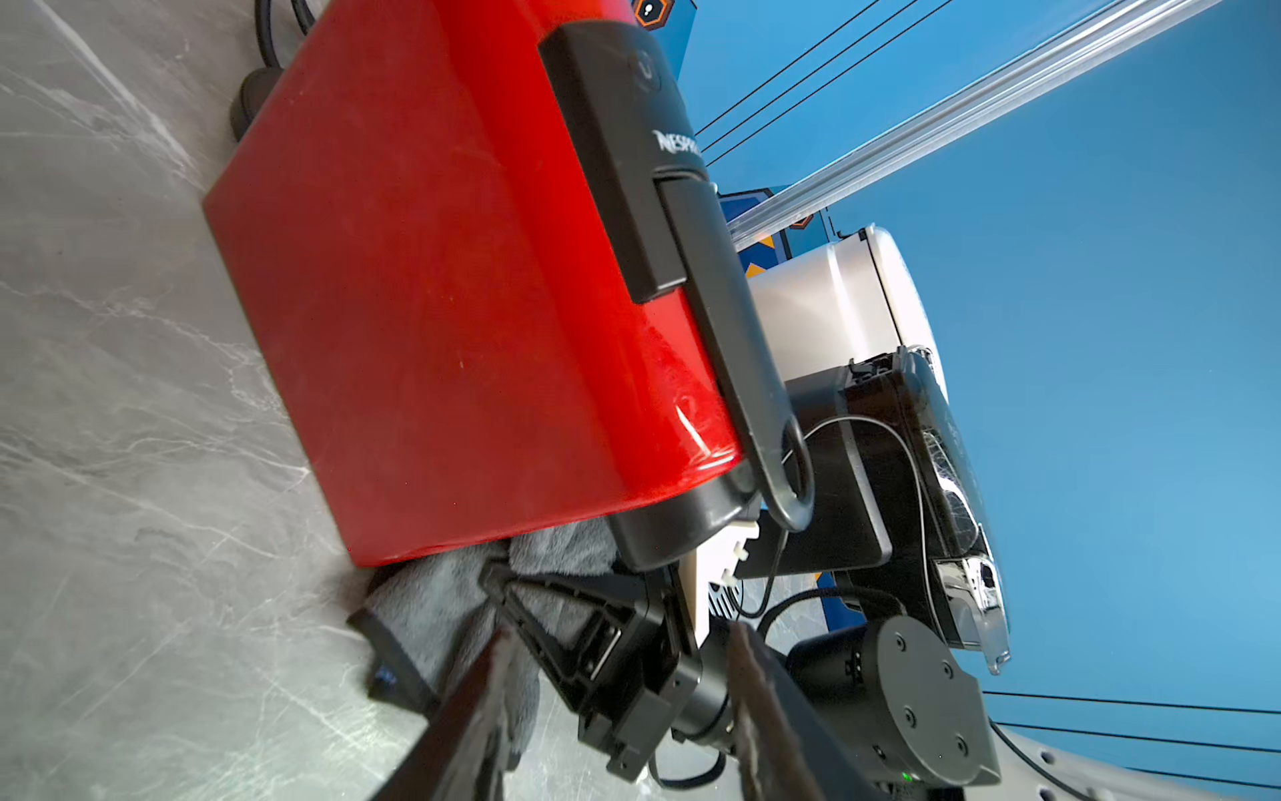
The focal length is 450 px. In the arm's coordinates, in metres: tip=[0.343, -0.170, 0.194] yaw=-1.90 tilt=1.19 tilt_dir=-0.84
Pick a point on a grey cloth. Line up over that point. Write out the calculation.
Grey cloth: at (428, 596)
Where the gripper would land: (309, 644)
Offset right in the image ≈ 0.039 m
Offset up in the image ≈ 0.020 m
Image right, in the arm's axes = (cos(yaw), sin(yaw)) = (cos(-1.90), sin(-1.90)) = (-0.323, -0.946)
Image up, in the arm's axes = (-sin(yaw), cos(yaw)) = (0.946, -0.323)
Move = offset right · image right + offset up · image up = 0.039 · (-0.323, -0.946) + 0.020 · (0.946, -0.323) = (0.006, -0.043) m
Goal = tip + move = (0.343, -0.170) + (0.006, -0.043) = (0.349, -0.213) m
Distance to move = √(0.006² + (-0.043)²) = 0.043 m
Already lined up (within 0.02 m)? 0.043 ≥ 0.02, so no
